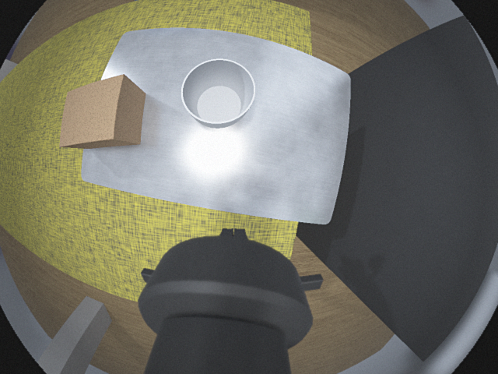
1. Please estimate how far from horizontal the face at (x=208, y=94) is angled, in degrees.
1
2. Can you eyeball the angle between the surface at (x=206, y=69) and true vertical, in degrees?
3
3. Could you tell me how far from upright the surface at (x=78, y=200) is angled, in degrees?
90
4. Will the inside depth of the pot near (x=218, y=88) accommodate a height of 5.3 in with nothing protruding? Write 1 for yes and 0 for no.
0
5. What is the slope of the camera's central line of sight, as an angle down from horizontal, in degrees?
78
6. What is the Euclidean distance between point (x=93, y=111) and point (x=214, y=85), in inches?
8.7
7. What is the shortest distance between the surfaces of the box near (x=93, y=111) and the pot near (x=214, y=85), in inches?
3.9
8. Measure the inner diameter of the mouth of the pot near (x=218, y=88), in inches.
4.1
